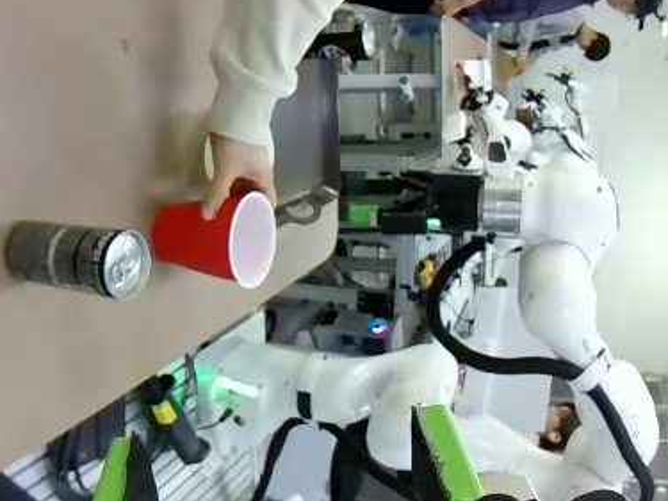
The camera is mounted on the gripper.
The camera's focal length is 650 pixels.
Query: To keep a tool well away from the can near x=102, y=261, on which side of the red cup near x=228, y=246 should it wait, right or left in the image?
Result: right
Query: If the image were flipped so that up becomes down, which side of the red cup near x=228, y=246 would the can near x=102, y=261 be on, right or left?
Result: left
